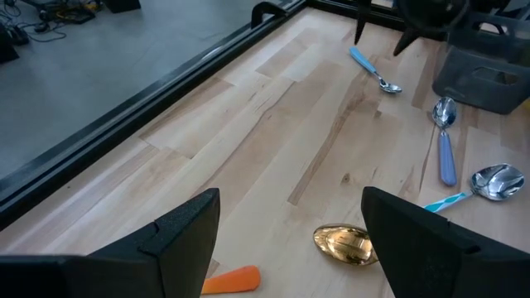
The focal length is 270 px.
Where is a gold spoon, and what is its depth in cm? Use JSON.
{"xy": [341, 239], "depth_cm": 27.2}
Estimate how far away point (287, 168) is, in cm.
34.1
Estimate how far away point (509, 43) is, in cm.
52.0
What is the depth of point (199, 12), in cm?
287.3
